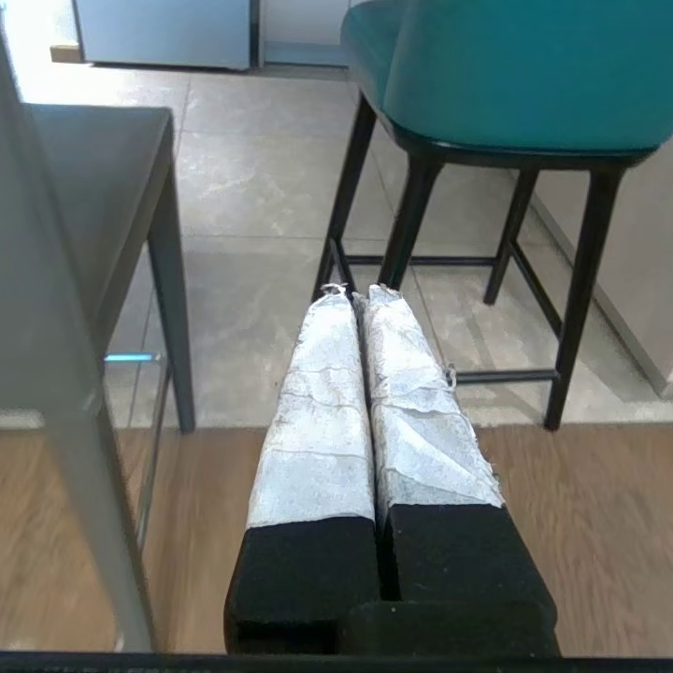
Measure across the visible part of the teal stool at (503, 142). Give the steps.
Real span ≈ 41.8 cm
Opposite edges: (350, 68), (615, 196)
Apparent span = √((615 - 350)² + (196 - 68)²) = 294 px
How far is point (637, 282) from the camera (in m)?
1.20
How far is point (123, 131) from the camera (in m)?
0.63
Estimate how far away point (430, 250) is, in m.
1.56
